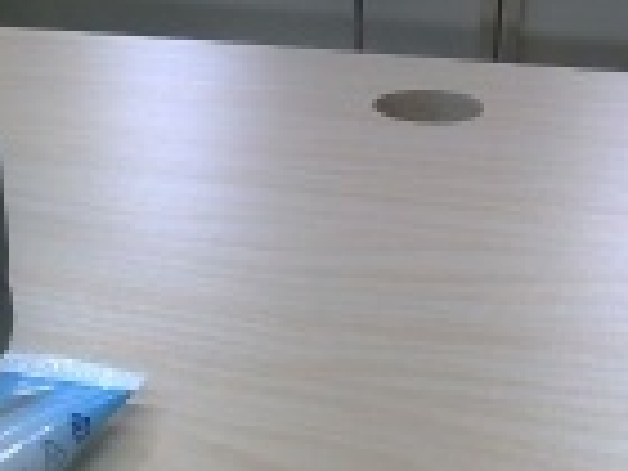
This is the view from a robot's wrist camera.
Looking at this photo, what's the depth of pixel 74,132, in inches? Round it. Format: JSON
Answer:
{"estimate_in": 16}
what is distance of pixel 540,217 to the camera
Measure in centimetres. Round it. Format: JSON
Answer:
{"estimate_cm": 33}
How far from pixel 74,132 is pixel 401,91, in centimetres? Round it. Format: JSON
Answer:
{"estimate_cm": 15}
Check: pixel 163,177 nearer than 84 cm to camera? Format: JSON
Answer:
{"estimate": true}
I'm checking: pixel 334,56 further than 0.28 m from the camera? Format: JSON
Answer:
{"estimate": true}
